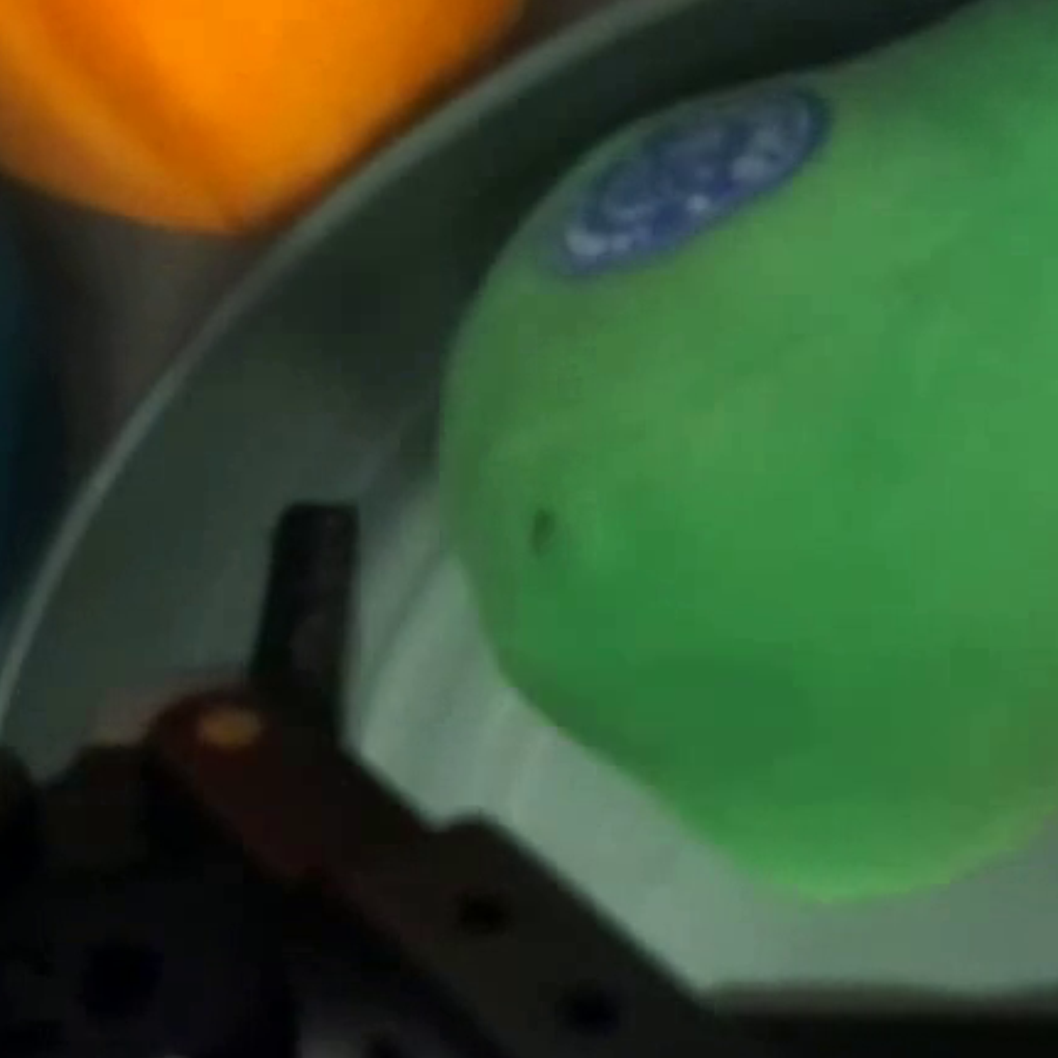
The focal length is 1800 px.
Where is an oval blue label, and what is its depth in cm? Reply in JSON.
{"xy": [686, 175], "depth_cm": 13.0}
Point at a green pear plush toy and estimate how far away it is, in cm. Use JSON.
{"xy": [938, 452], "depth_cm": 11.7}
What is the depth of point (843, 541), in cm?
11.8
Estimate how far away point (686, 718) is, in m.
0.12
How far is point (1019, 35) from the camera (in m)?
0.13
